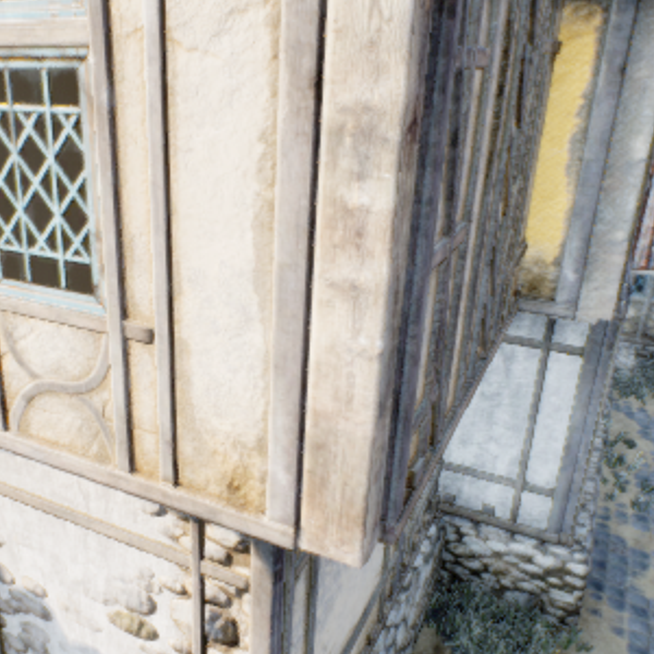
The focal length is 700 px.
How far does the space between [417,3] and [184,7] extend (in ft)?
3.27

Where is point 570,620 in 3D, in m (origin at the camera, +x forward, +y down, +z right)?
(8.87, 3.54, 2.82)

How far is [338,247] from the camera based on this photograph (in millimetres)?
3051

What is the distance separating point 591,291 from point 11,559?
5.85m

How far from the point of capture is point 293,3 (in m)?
2.76

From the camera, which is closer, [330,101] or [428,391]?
[330,101]

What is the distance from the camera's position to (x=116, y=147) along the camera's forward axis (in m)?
3.30

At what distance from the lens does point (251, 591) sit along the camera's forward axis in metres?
4.10

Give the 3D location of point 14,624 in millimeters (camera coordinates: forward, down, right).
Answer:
(5281, 2428, -2558)

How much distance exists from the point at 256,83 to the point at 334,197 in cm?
58

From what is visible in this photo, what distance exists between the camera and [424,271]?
3.23 meters

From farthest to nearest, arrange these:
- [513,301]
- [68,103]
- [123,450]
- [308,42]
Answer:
[513,301], [123,450], [68,103], [308,42]

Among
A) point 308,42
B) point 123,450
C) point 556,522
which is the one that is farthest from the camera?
point 556,522

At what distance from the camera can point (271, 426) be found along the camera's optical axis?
11.2ft

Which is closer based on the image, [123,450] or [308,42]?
[308,42]

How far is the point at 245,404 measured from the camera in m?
3.49

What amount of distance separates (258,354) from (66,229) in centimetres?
125

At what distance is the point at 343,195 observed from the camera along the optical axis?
297cm

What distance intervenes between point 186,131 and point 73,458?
2116 millimetres

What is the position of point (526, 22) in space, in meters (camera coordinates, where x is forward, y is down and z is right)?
(4.58, -1.86, 1.17)

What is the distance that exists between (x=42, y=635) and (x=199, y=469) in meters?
2.68

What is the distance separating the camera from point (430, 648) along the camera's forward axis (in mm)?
8348

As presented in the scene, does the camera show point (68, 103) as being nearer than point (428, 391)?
Yes
